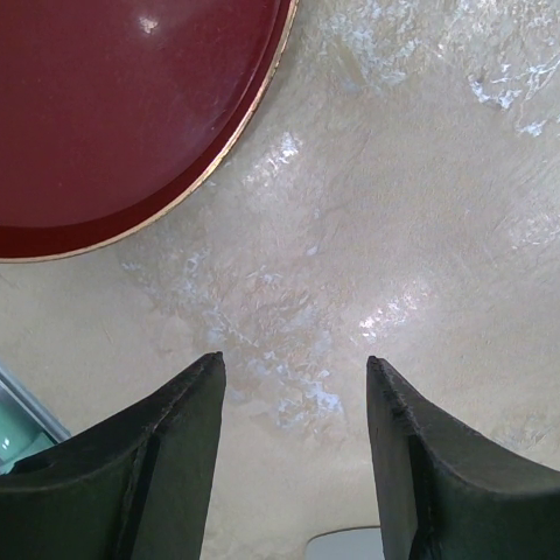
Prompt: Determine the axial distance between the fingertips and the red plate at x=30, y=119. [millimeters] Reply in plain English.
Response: 133 mm.

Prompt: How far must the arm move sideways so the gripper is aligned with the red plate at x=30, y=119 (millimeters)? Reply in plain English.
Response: 128 mm to the left, roughly.

